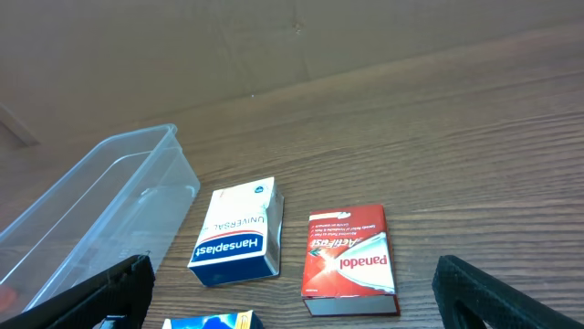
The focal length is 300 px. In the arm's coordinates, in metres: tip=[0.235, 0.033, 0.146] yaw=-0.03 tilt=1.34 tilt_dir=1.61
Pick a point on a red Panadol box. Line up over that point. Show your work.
Red Panadol box: pixel (349, 260)
Where the gripper would land: below the picture
Error right in the picture ≈ 0.011 m
Error up in the picture ≈ 0.082 m
Picture right, in the arm's axes = (cos(yaw), sin(yaw)) = (cos(-0.03), sin(-0.03)) = (1.000, -0.030)
Picture up, in the arm's axes = (-sin(yaw), cos(yaw)) = (0.030, 1.000)
Move = error right · picture right + error up · picture up = 0.011 · (1.000, -0.030) + 0.082 · (0.030, 1.000) = (0.013, 0.082) m
Target = tip + move = (0.235, 0.033) + (0.013, 0.082) = (0.248, 0.115) m
Length of the move = √(0.013² + 0.082²) = 0.083 m
Lined up before the move (within 0.02 m)? 0.083 ≥ 0.02, so no
